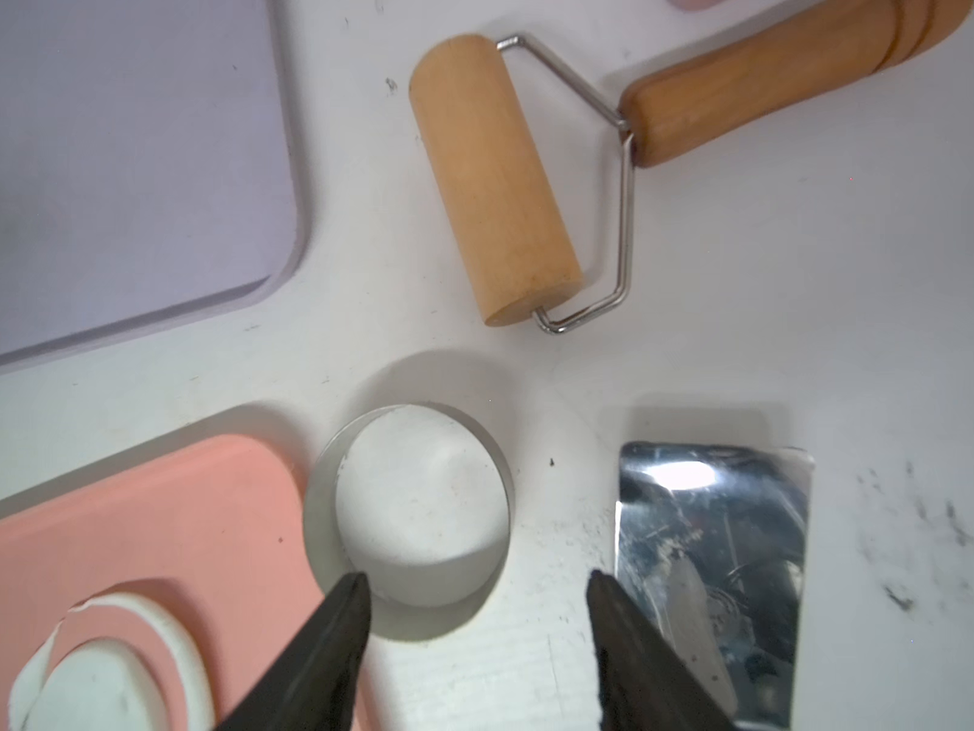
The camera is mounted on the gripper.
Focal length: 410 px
1. Which sits closer to the frame's right border: the wooden roller at (497, 176) or the spatula blade at (716, 537)?
The spatula blade.
2. Which way, right or left, would the wooden roller at (497, 176) travel in the picture if someone kicked it straight at the spatula blade at (716, 537)?
Right.
3. If you scatter-plot the objects' pixel coordinates on matplotlib's default y-up axes without inverting them, which of the spatula blade at (716, 537) or the wooden roller at (497, 176) is plotted lower?
The wooden roller.
